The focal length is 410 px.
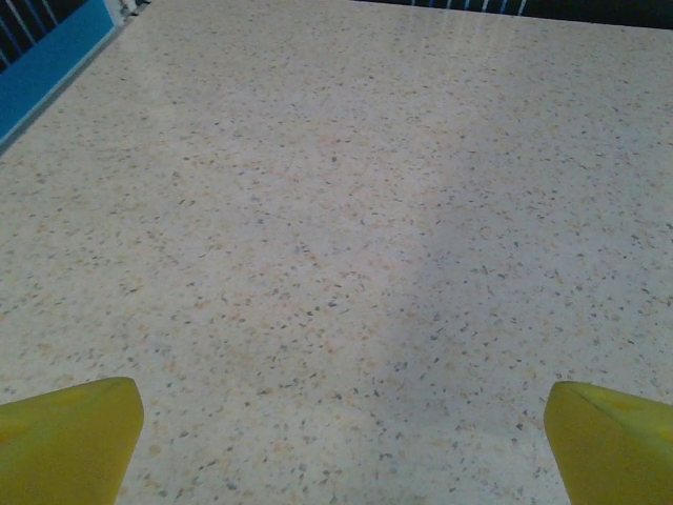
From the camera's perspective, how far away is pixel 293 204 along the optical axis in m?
0.253

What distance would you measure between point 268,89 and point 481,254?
0.210 metres

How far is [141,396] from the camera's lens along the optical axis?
0.601 feet

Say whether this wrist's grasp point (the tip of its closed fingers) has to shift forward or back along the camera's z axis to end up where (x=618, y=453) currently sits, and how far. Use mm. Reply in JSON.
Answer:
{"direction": "back", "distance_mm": 23}

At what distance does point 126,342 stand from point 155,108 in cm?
19.2

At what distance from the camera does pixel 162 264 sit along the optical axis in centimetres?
22.5

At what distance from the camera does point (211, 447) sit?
0.171m

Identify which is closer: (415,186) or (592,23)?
(415,186)

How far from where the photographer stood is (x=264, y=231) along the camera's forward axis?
24.0 centimetres

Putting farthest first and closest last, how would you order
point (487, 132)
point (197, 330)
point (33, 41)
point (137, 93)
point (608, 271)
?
point (33, 41)
point (137, 93)
point (487, 132)
point (608, 271)
point (197, 330)

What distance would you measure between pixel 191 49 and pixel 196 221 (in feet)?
0.669

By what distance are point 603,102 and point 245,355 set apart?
0.332 metres

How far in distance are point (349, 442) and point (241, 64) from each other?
0.310 meters

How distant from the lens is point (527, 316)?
0.687ft

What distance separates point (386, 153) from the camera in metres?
0.282

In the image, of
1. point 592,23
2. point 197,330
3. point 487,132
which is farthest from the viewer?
point 592,23

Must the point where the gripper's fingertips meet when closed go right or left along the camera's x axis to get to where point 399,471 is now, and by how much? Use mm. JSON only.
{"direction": "right", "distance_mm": 24}

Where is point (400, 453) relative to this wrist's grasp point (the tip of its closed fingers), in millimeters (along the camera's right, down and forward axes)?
(25, 50, 77)

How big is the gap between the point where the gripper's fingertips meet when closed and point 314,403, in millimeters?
96

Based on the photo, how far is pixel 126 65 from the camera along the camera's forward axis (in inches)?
13.54

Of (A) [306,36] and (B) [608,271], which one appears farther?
(A) [306,36]

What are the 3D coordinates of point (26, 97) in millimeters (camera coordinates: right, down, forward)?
(-251, -125, 328)

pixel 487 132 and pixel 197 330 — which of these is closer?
pixel 197 330

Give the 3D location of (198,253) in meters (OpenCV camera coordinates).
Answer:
(-0.078, 0.001, 0.230)

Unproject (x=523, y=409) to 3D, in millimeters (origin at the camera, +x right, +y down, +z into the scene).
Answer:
(84, 71, 182)

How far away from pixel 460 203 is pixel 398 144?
6.5 cm

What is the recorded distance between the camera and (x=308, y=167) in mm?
273
